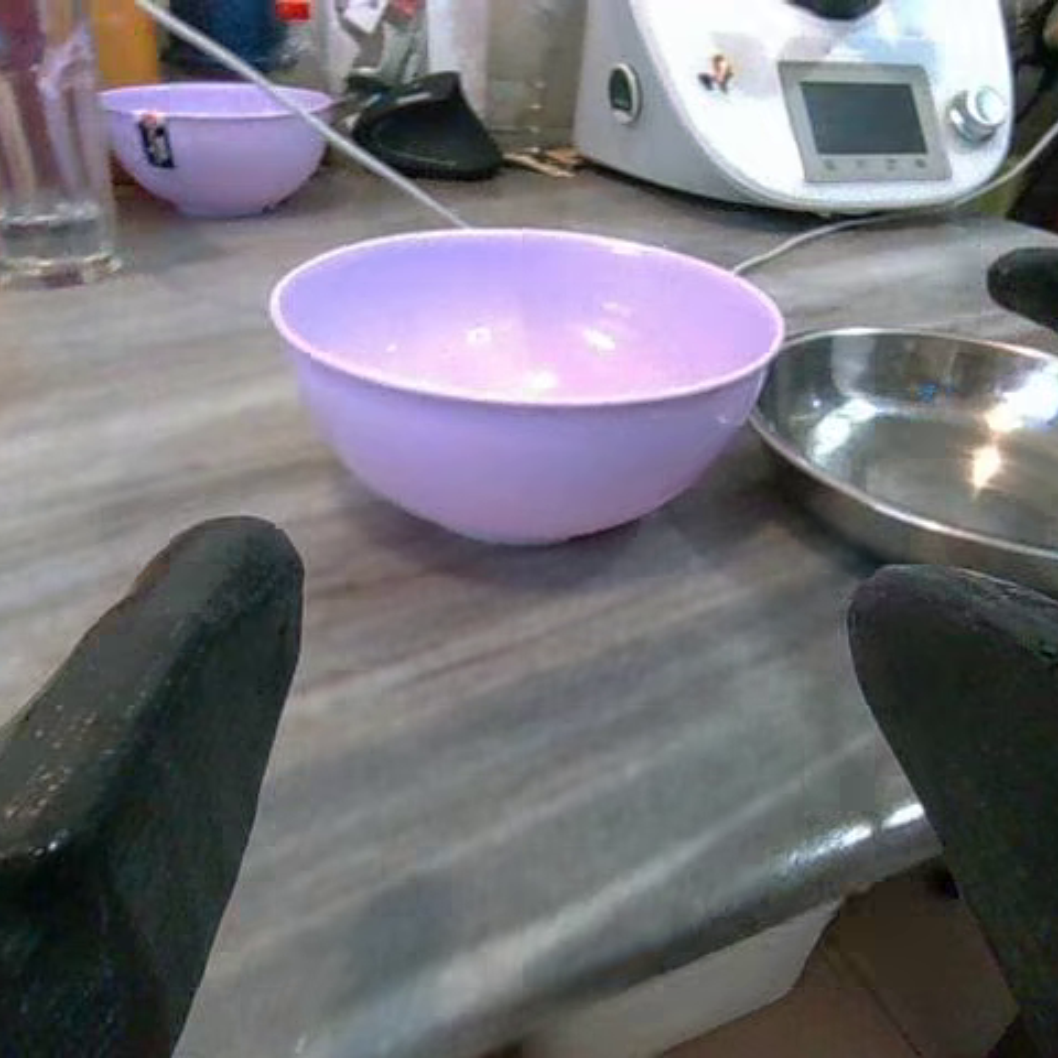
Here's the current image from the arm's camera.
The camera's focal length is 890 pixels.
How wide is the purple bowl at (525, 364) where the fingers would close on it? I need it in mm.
Roughly 115 millimeters.
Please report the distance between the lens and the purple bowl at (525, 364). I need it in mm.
It's about 307 millimeters away.
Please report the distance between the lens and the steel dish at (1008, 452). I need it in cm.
It's 29.9 centimeters away.
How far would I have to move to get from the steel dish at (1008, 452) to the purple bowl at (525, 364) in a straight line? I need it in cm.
Straight line: 16.6 centimeters.
